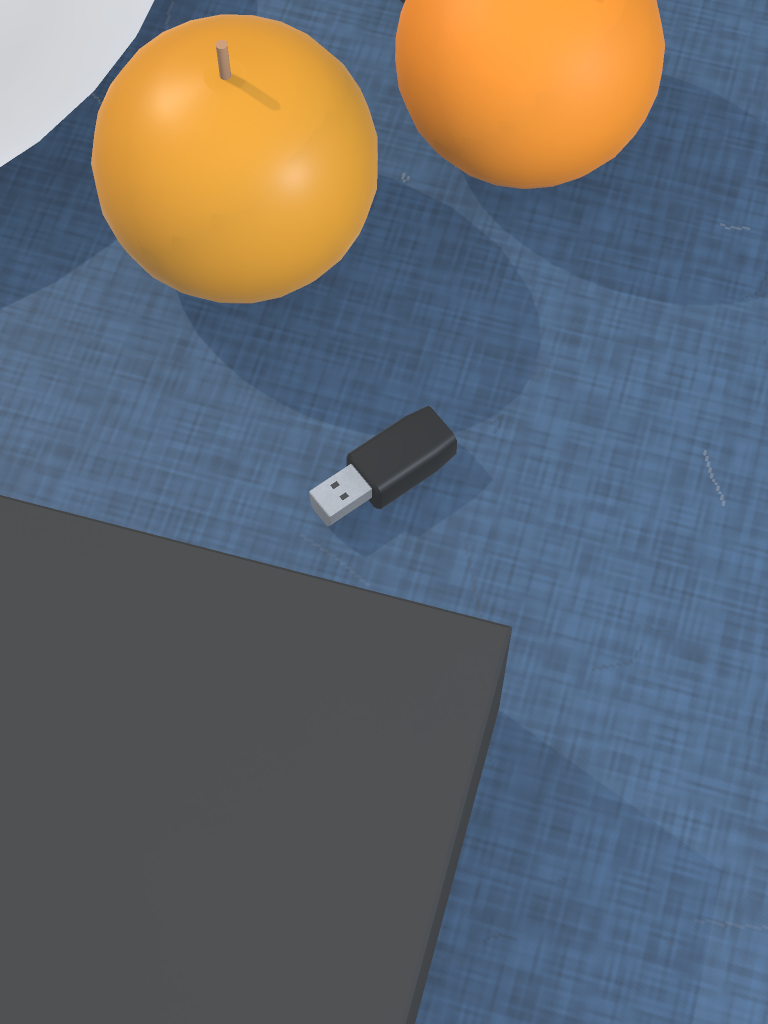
Is the spot at pixel (296, 455) more than 0.9 m from where the picture was taken? Reply YES or NO. NO.
Range to the plug seen at (387, 465)? Give it in m. 0.409 m.
At what distance from the camera does the spot at pixel (30, 82) appear? Give it in m. 0.451 m.
How far from the camera would you say the spot at pixel (153, 641) is? Give it in m. 0.350 m.
